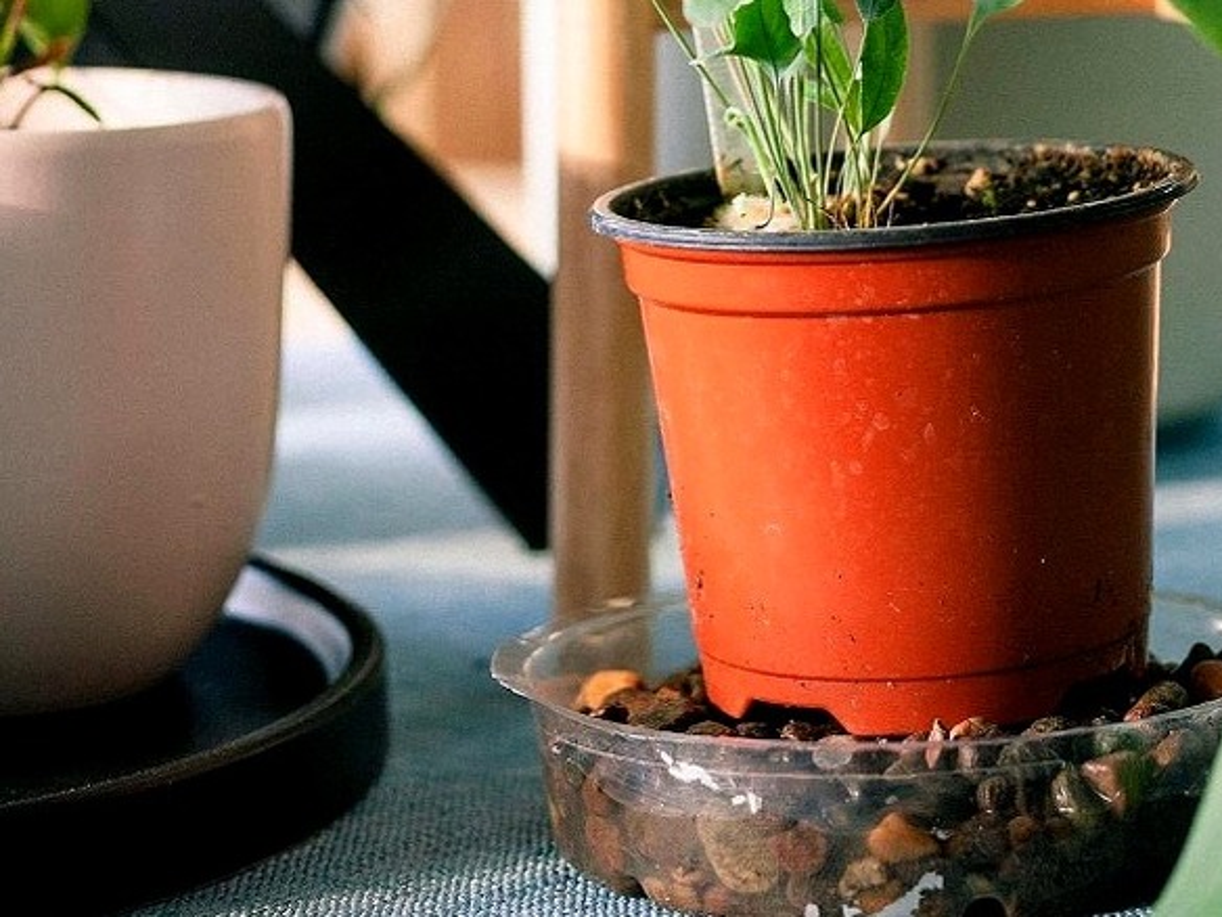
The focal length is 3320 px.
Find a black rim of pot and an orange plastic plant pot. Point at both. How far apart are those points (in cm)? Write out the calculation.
Black rim of pot: at (884, 237), depth ≈ 68.4 cm
Orange plastic plant pot: at (907, 455), depth ≈ 70.2 cm
Gap across the image ≈ 4.5 cm
Depth gap = 70.2 − 68.4 = 1.8 cm
Distance = √(gap across the image² + depth gap²) = √(4.5² + 1.8²) = 4.8 cm
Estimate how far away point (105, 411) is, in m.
0.759
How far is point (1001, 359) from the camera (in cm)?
70.0
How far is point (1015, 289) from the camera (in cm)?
69.4
